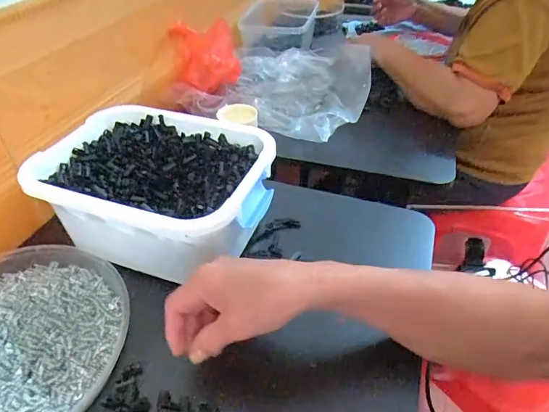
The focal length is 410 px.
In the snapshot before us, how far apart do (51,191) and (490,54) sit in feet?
2.31

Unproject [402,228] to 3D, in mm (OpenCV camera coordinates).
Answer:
(173, 30, 554)

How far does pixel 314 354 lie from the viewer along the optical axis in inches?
18.02

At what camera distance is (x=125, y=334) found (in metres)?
0.41

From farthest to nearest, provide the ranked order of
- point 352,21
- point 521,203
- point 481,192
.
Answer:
point 352,21 → point 521,203 → point 481,192

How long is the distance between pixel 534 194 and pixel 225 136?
90.1 cm

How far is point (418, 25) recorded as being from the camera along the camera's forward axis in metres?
1.04

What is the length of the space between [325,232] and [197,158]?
0.646ft

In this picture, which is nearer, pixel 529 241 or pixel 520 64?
pixel 520 64

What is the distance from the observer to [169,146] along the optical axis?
1.735 ft

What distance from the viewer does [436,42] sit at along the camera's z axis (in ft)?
3.59

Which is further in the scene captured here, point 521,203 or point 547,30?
point 521,203

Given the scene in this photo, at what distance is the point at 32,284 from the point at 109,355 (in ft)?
0.42

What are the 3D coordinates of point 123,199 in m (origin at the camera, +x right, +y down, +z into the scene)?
(-0.187, -0.008, 0.506)

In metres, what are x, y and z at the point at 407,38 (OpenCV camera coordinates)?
(0.345, -0.434, 1.062)

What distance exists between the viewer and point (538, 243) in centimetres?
107.7

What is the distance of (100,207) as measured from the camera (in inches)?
15.87

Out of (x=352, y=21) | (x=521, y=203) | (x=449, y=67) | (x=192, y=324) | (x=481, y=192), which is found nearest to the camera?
(x=192, y=324)

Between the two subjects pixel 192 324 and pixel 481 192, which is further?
pixel 481 192

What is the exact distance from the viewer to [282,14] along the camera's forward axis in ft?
3.68

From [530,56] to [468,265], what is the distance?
405 mm

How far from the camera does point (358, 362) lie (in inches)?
18.13

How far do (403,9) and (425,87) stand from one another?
0.40 m
